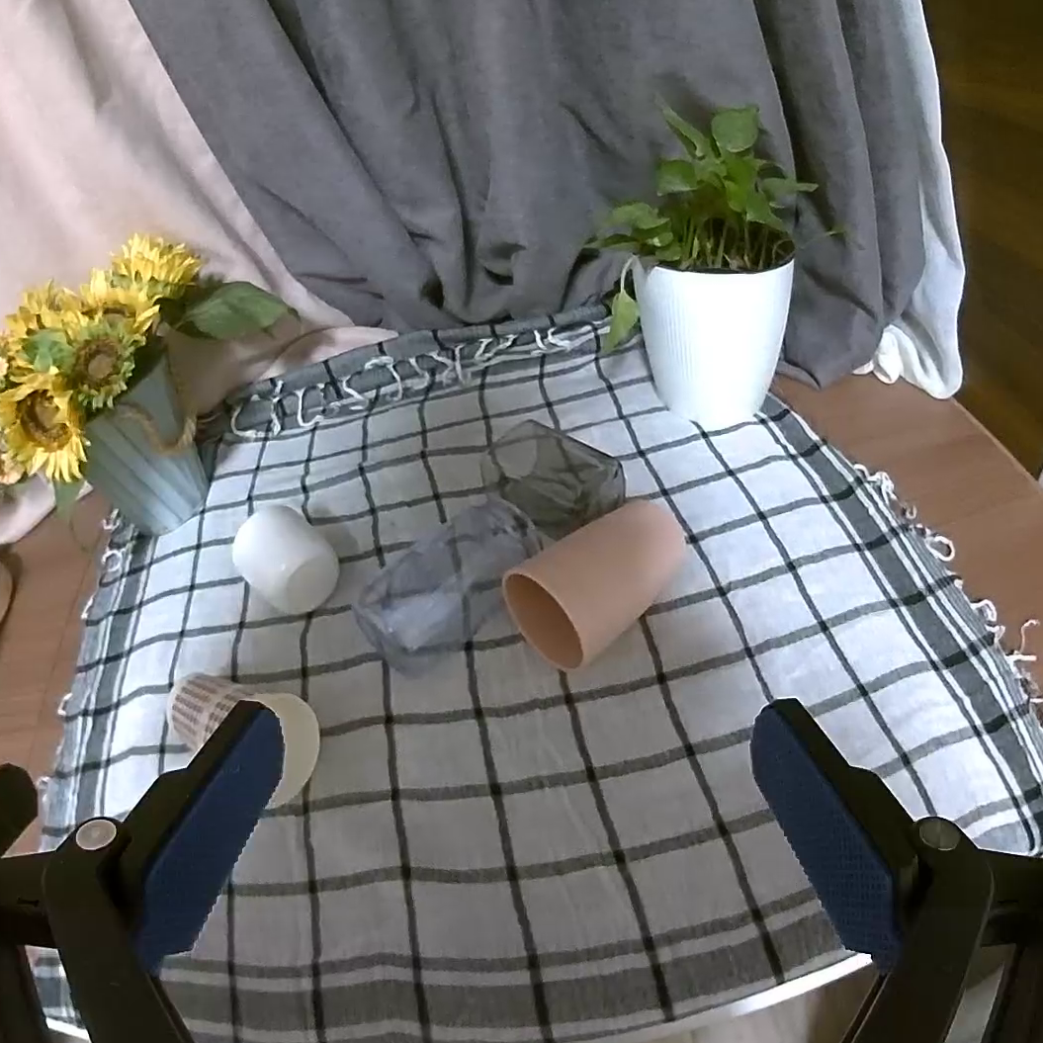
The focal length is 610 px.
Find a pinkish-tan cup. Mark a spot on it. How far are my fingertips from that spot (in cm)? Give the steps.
Where the fingertips would meet: pixel (521, 703), depth ~ 12.9 cm
Pinkish-tan cup: pixel (586, 589), depth ~ 34.0 cm
Forward = object depth - fingertip depth = 34.0 - 12.9 = 21.1 cm
Right of the fingertips ~ 3.8 cm
Down from the fingertips ~ -0.6 cm
Total distance = sqrt(forward**2 + right**2 + down**2) = sqrt(21.1**2 + 3.8**2 + (-0.6)**2) = 21.4 cm
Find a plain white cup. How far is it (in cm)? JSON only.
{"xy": [279, 554], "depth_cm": 41.3}
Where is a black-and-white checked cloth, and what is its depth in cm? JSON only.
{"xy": [515, 857], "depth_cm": 29.9}
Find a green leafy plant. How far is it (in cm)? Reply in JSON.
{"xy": [724, 201], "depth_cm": 39.2}
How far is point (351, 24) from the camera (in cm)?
36.3
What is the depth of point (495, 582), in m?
0.393
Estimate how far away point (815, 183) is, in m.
0.427
